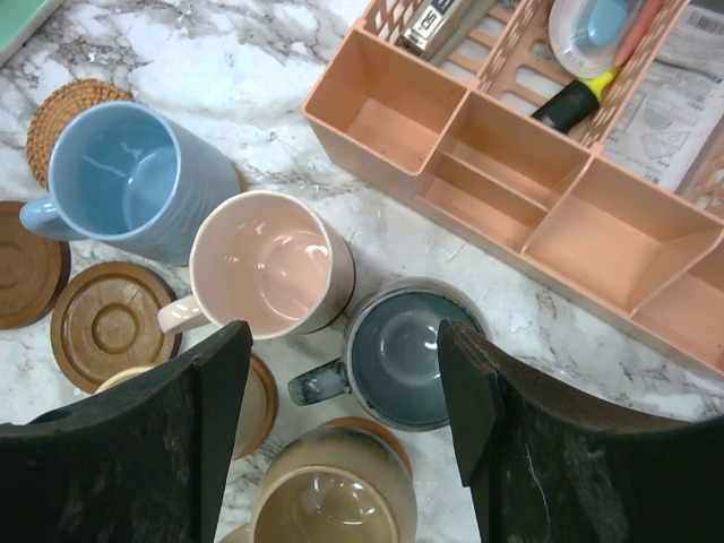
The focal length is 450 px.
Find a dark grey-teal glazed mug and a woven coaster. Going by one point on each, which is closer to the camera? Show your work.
Dark grey-teal glazed mug: at (386, 364), depth ≈ 31.9 cm
Woven coaster: at (82, 95), depth ≈ 38.1 cm
Comparison: 31.9 < 38.1
Closer to the camera: dark grey-teal glazed mug
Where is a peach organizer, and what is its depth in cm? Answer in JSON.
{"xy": [386, 96], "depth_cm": 33.9}
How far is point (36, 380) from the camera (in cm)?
37.0
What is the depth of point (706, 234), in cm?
25.1
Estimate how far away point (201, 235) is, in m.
0.26
